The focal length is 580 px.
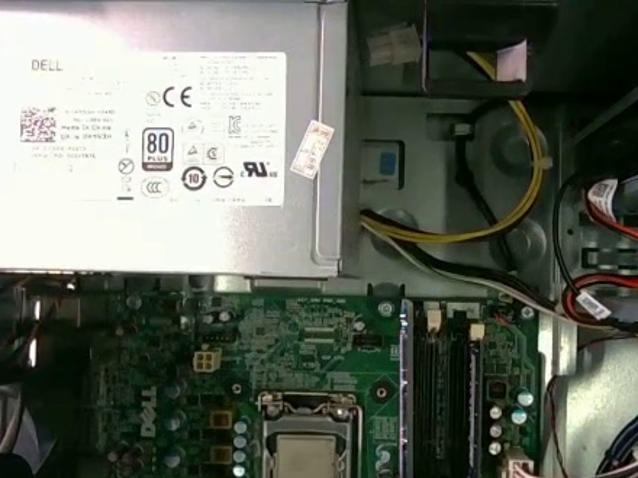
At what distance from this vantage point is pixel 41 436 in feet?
0.790

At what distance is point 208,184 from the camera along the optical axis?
0.163 metres

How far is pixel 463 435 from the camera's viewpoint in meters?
0.276

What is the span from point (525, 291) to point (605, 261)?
50 millimetres

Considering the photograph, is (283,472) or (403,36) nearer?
(403,36)

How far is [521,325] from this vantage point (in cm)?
28.6

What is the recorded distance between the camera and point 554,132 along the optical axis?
296mm

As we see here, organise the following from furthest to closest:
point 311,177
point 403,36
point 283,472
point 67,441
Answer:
1. point 283,472
2. point 67,441
3. point 403,36
4. point 311,177

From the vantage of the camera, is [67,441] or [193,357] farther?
[193,357]

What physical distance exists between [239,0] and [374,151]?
0.158 metres

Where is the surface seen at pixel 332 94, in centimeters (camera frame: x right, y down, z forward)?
(0.4, -4.0, 16.1)

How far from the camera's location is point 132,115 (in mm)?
166

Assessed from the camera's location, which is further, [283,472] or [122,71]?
[283,472]

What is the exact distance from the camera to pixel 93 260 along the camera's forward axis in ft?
0.541

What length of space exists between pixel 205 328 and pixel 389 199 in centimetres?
11.8

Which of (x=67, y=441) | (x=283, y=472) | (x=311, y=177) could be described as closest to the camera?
(x=311, y=177)

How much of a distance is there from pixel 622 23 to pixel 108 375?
28.3cm

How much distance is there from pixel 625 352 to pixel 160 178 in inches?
10.09

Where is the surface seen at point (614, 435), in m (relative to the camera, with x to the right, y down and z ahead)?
(0.159, 0.106, 0.290)

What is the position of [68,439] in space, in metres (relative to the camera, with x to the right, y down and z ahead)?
(-0.108, 0.087, 0.252)

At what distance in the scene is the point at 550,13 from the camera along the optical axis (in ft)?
0.512

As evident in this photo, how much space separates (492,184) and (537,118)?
42 millimetres

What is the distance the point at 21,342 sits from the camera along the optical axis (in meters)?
0.264
